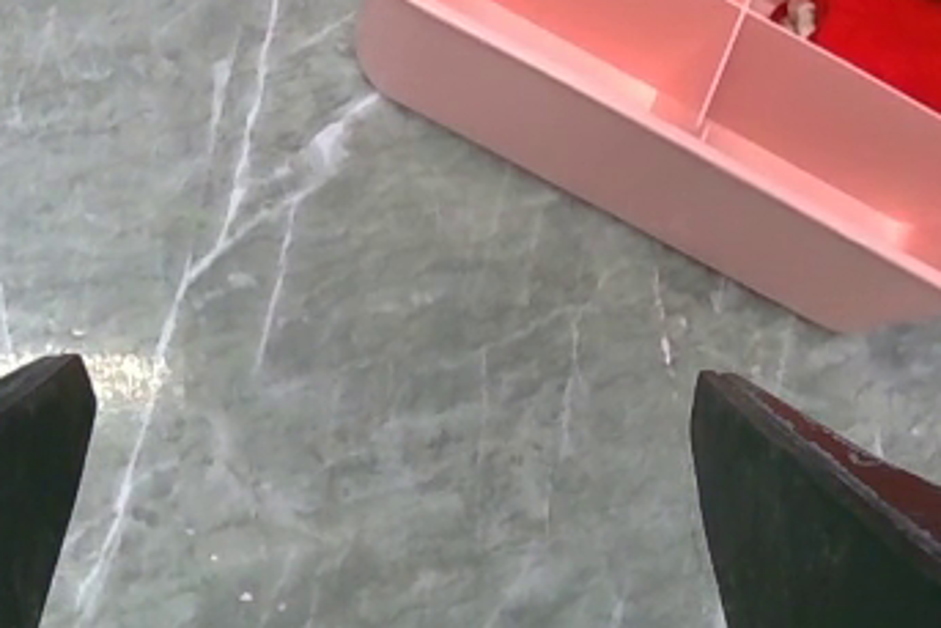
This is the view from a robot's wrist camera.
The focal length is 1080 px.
1. How far laterally do the gripper fingers have to travel to be aligned with the pink tray near (604, 119)? Reply in plain English.
Centering the tool tip on the pink tray near (604, 119) calls for a sideways translation of 5.4 centimetres to the right.
2. 30 centimetres forward along the gripper axis — would that still leave it short of the pink tray near (604, 119)? (yes/no)
no
